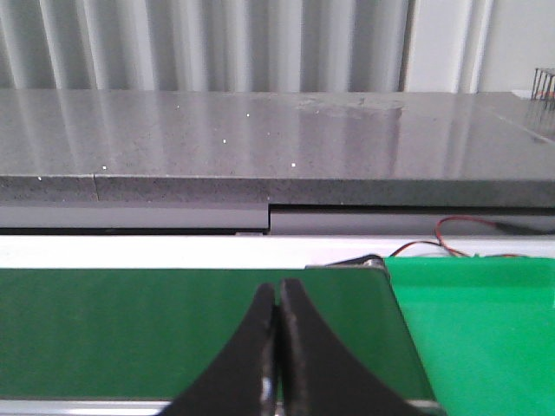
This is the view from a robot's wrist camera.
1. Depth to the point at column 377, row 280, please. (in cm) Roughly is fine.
Somewhere near 39 centimetres.
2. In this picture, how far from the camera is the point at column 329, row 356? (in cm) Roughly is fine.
Roughly 8 centimetres.
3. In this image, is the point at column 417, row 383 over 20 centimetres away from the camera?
Yes.
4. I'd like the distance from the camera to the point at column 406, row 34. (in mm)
That's 1014 millimetres.
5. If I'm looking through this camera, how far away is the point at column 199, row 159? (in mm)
Estimated at 613 millimetres.
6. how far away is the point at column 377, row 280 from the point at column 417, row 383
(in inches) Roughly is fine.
Around 4 inches, point to point.
